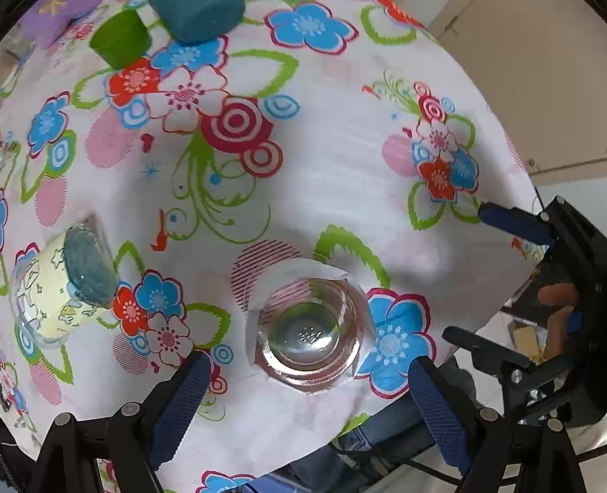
Operator: the depth at the spot at pixel 419,256 in cm?
Robot: The spot at pixel 419,256 is at a depth of 19.4 cm.
Operator: Can you tell how far the spot at pixel 414,150 is from the camera in cm?
Robot: In camera coordinates, the spot at pixel 414,150 has a depth of 19.3 cm.
Operator: What's the range from the camera to the spot at pixel 194,471 in cm?
Robot: In camera coordinates, the spot at pixel 194,471 has a depth of 17.5 cm.
Operator: Can you estimate how far the spot at pixel 194,471 is from the spot at pixel 419,256 in cm?
Robot: A string stretched from the spot at pixel 419,256 to the spot at pixel 194,471 would measure 28.7 cm.
